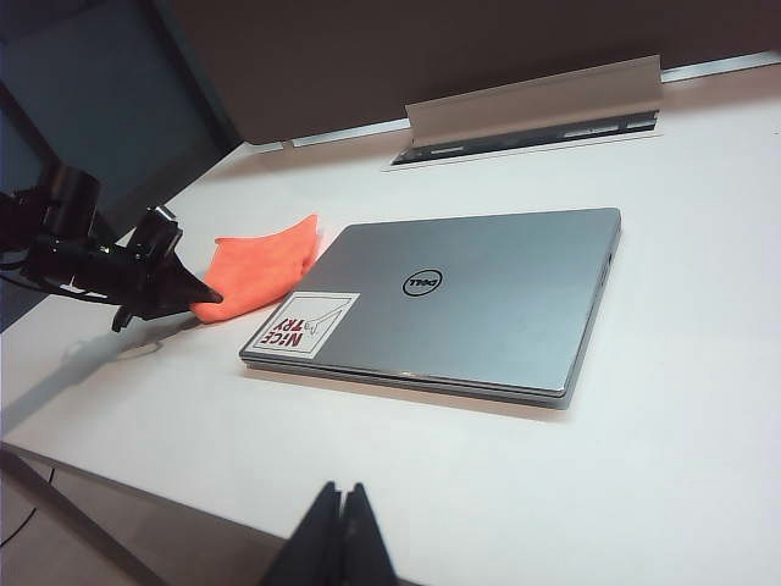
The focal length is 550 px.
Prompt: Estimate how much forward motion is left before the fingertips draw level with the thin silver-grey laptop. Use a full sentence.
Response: Only counting the approach direction, the thin silver-grey laptop is forward of the fingertip plane by 35 centimetres.

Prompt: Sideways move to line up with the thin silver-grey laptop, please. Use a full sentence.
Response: Taken left-right from the claw, the thin silver-grey laptop is located 6 centimetres right.

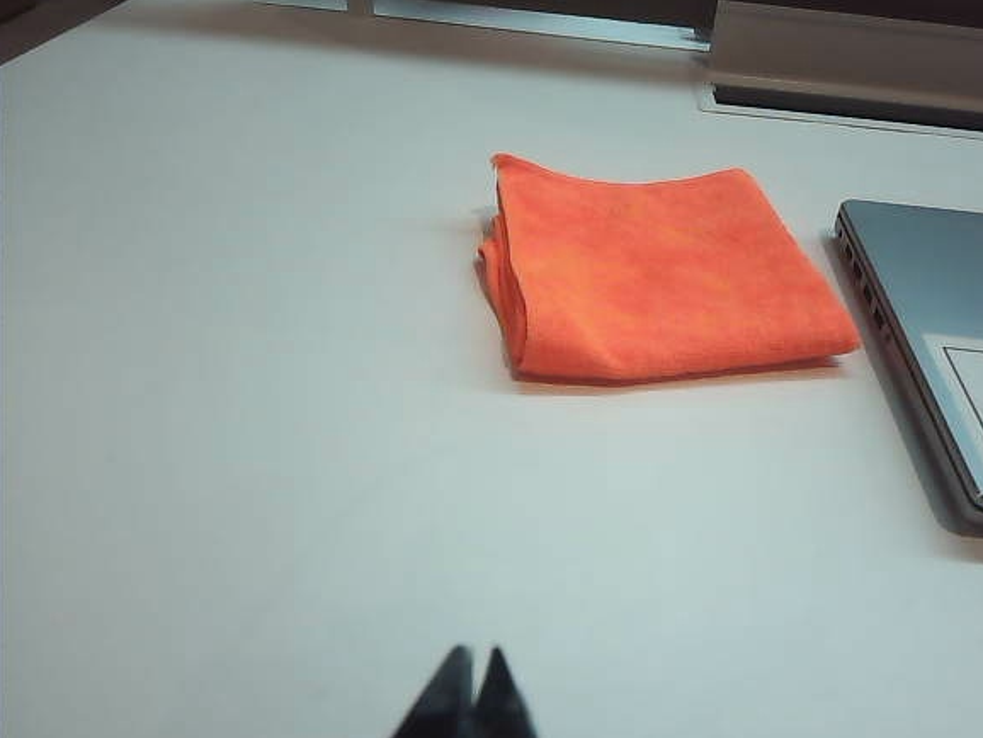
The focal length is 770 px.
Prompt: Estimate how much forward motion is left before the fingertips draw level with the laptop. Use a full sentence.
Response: Only counting the approach direction, the laptop is forward of the fingertip plane by 28 centimetres.

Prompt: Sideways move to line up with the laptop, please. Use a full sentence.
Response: Taken left-right from the claw, the laptop is located 21 centimetres right.

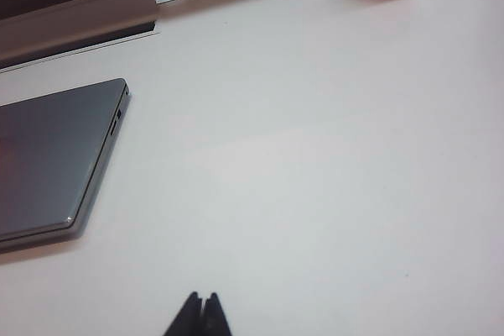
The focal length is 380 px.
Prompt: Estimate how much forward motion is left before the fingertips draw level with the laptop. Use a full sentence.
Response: Only counting the approach direction, the laptop is forward of the fingertip plane by 24 centimetres.

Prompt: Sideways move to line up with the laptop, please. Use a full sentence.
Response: Taken left-right from the claw, the laptop is located 19 centimetres left.

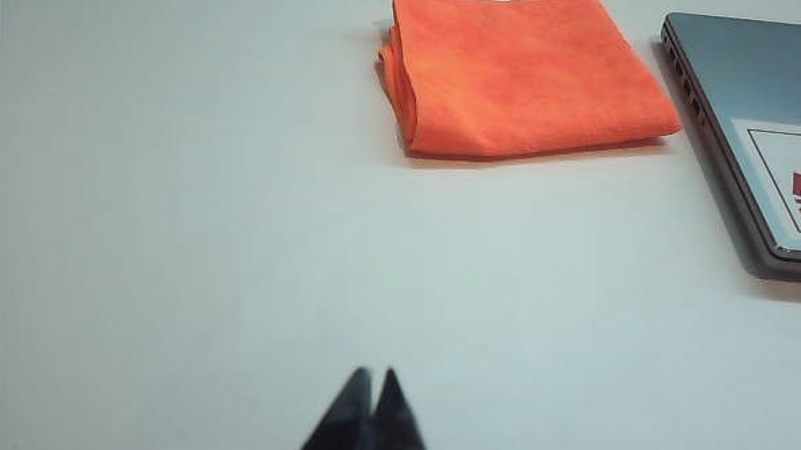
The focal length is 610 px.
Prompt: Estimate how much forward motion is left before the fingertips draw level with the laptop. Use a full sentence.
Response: Only counting the approach direction, the laptop is forward of the fingertip plane by 28 centimetres.

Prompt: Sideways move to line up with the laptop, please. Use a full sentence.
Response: Taken left-right from the claw, the laptop is located 20 centimetres right.

